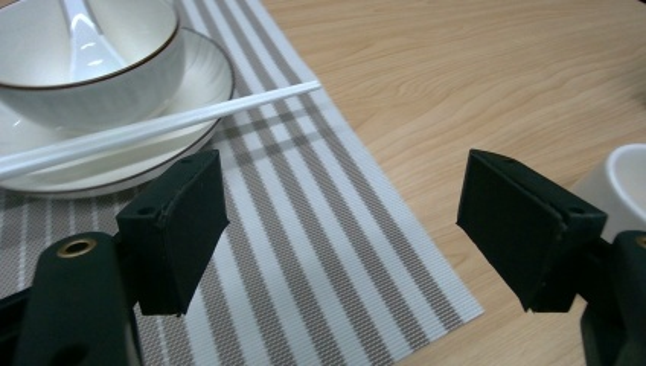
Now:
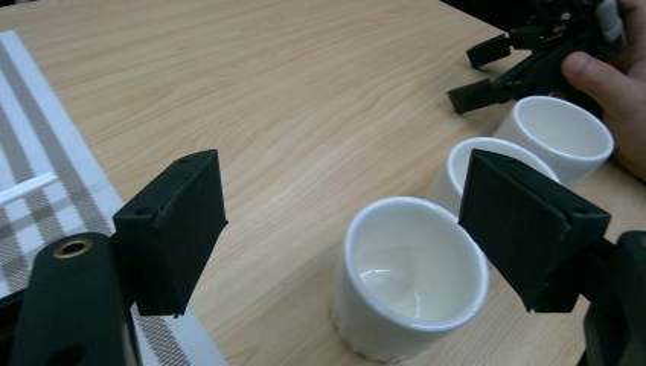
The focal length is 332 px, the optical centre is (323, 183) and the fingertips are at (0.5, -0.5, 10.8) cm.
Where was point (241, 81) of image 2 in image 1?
[433, 45]
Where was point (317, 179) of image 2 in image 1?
[511, 137]
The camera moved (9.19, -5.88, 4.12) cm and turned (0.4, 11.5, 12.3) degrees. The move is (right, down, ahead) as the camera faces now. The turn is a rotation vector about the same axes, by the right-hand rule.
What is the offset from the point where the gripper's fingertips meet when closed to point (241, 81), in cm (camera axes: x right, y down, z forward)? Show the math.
Same point in image 1: (433, 45)
Lens distortion: small
Corrected for the turn = (433, 45) rotated by (-0.4, -11.5, -12.3) degrees = (333, 40)
Shift in x = 333 − 241 = 92 px
Pixels from centre = 333 − 323 = 10 px
Depth = (focal length × move right − pixels from centre × move ahead) ÷ shift = (332 × 9.19 − 10 × 4.12) ÷ 92 = (3051.08 − 41.2) ÷ 92 = 3009.88 ÷ 92 = 32.7 cm
Right of the camera = (x − centre x) × depth ÷ focal length = (241 − 323) × 32.7 ÷ 332 = -8.1 cm
Down from the camera = (y − centre y) × depth ÷ focal length = (81 − 183) × 32.7 ÷ 332 = -10.0 cm
Offset = (right, down, depth) − fingertips = (-8.1, -10.0, 32.7) − (0.5, -0.5, 10.8) = (-8.6, -9.5, 21.9) cm
Between the fingers? no
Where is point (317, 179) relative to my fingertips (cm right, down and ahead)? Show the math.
Same point in image 1: (511, 137)
Lens distortion: small
Corrected for the turn = (511, 137) rotated by (-0.4, -11.5, -12.3) degrees = (419, 114)
Shift in x = 419 − 317 = 102 px
Pixels from centre = 419 − 323 = 96 px
Depth = (focal length × move right − pixels from centre × move ahead) ÷ shift = (332 × 9.19 − 96 × 4.12) ÷ 102 = (3051.08 − 395.52) ÷ 102 = 2655.56 ÷ 102 = 26.0 cm
Right of the camera = (x − centre x) × depth ÷ focal length = (317 − 323) × 26.0 ÷ 332 = -0.5 cm
Down from the camera = (y − centre y) × depth ÷ focal length = (179 − 183) × 26.0 ÷ 332 = -0.3 cm
Offset = (right, down, depth) − fingertips = (-0.5, -0.3, 26.0) − (0.5, -0.5, 10.8) = (-1.0, 0.2, 15.2) cm
Between the fingers? no
